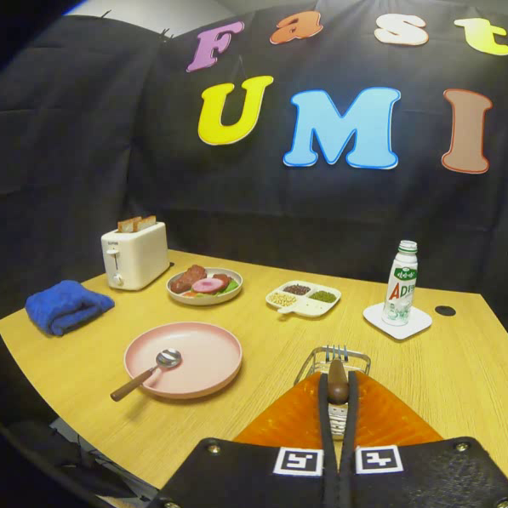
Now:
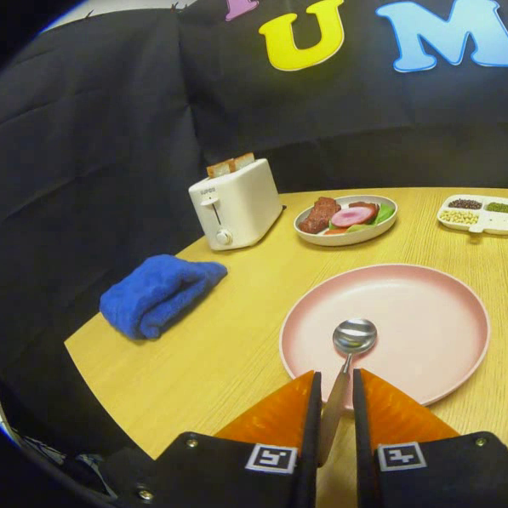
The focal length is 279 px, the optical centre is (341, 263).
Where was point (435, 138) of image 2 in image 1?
[297, 228]
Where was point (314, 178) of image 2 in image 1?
[201, 243]
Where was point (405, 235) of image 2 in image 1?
[239, 305]
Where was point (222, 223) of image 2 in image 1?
[118, 269]
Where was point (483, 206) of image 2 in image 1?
[309, 293]
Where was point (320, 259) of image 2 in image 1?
[175, 311]
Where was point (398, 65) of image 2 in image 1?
[287, 158]
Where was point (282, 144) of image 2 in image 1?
[186, 208]
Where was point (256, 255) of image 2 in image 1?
[137, 298]
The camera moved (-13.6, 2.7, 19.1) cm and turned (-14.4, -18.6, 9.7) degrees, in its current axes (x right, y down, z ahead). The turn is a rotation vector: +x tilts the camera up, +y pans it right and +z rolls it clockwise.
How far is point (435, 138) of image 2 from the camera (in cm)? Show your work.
In image 1: (297, 228)
Lens distortion: too large to triangulate
Depth by eye ≈ 60.5 cm
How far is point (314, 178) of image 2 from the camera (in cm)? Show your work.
In image 1: (201, 243)
Lens distortion: too large to triangulate
Depth by eye ≈ 83.3 cm
